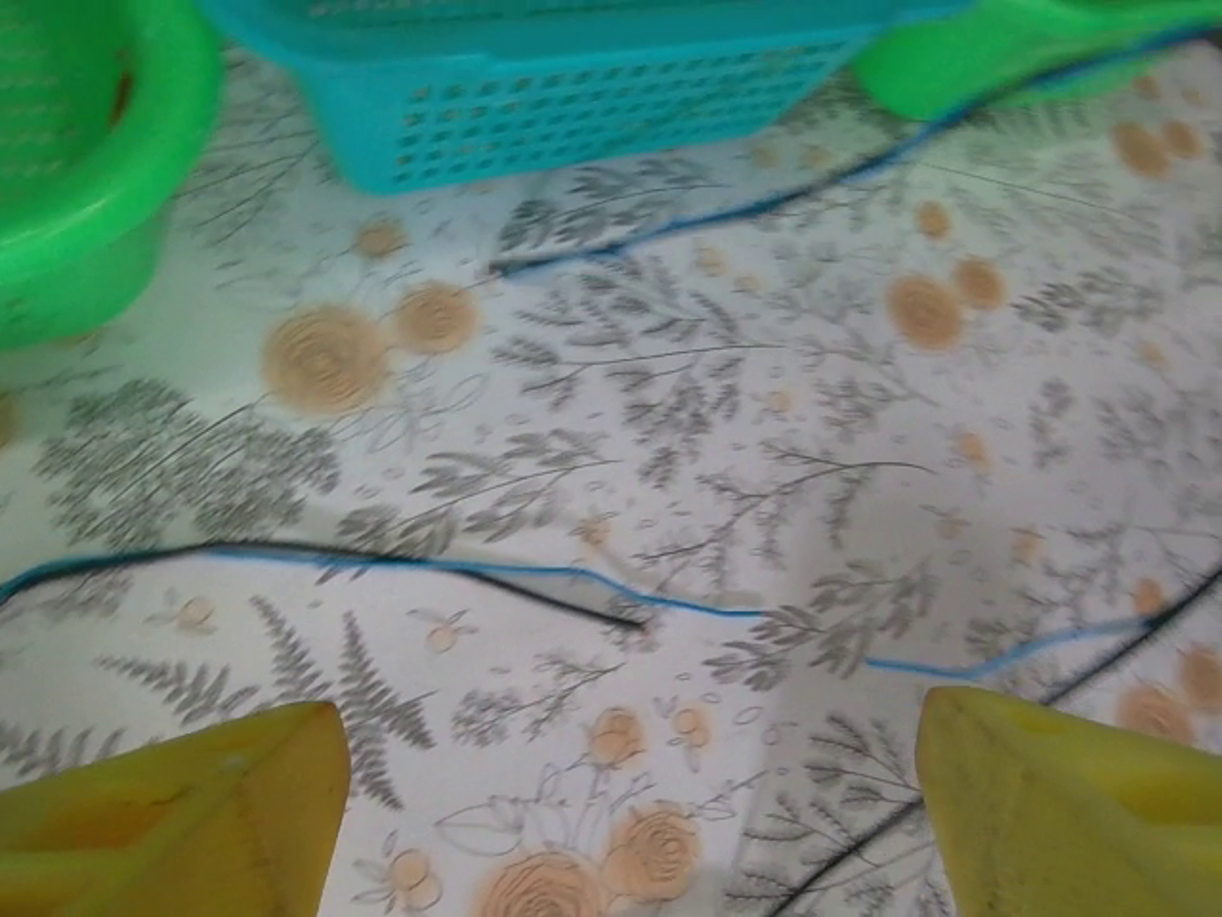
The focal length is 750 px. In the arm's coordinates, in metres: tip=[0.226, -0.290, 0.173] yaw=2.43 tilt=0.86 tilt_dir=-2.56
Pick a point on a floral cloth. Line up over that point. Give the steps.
Floral cloth: at (902, 415)
Spot straight below the gripper: (479, 741)
Offset right in the image ≈ 0.173 m
Offset up in the image ≈ 0.130 m
Image right, in the arm's axes = (cos(yaw), sin(yaw)) = (cos(2.43), sin(2.43)) = (-0.757, 0.653)
Image up, in the arm's axes = (-sin(yaw), cos(yaw)) = (-0.653, -0.757)
Move = offset right × image right + offset up × image up = 0.173 × (-0.757, 0.653) + 0.130 × (-0.653, -0.757) = (-0.216, 0.015) m
Goal = tip + move = (0.226, -0.290) + (-0.216, 0.015) = (0.010, -0.275) m
Distance to move = √((-0.216)² + 0.015²) = 0.217 m
Already lined up (within 0.02 m)? 0.217 ≥ 0.02, so no
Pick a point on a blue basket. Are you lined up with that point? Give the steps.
Blue basket: at (430, 94)
Spot straight below the gripper: (479, 741)
Offset right in the image ≈ -0.033 m
Offset up in the image ≈ 0.173 m
Image right, in the arm's axes = (cos(yaw), sin(yaw)) = (cos(2.43), sin(2.43)) = (-0.757, 0.653)
Image up, in the arm's axes = (-sin(yaw), cos(yaw)) = (-0.653, -0.757)
Move = offset right × image right + offset up × image up = -0.033 × (-0.757, 0.653) + 0.173 × (-0.653, -0.757) = (-0.088, -0.153) m
Goal = tip + move = (0.226, -0.290) + (-0.088, -0.153) = (0.138, -0.443) m
Distance to move = √((-0.088)² + (-0.153)²) = 0.177 m
Lined up (within 0.02 m)? 0.177 ≥ 0.02, so no
